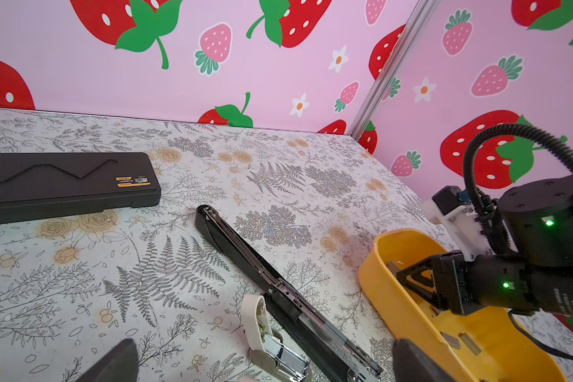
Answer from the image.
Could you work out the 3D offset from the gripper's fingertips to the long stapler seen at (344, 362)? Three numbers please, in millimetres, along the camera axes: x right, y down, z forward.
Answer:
[86, 114, 195]
